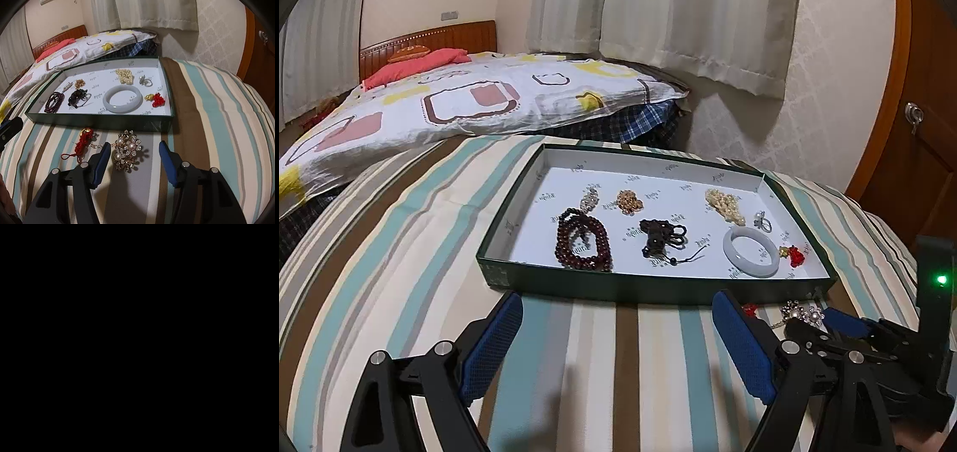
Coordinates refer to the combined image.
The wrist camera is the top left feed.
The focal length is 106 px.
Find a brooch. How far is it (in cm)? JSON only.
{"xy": [127, 150], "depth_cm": 11.8}
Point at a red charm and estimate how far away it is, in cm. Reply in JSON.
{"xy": [82, 145], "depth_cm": 12.9}
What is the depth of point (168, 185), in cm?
9.6
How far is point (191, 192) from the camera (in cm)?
4.1
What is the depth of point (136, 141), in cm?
12.3
